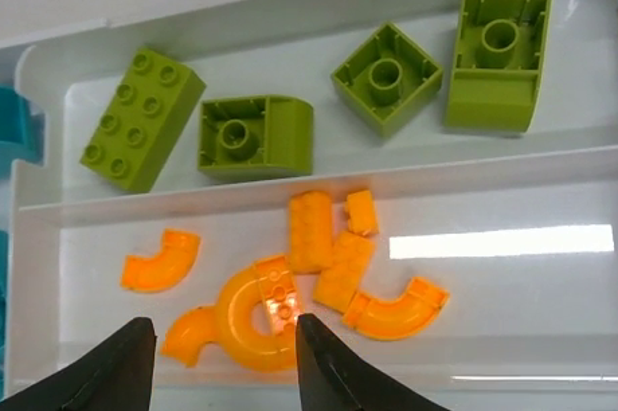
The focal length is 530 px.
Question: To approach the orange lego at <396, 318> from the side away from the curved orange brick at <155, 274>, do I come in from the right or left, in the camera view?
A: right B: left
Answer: A

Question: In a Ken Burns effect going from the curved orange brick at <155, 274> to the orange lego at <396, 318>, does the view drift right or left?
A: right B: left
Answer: A

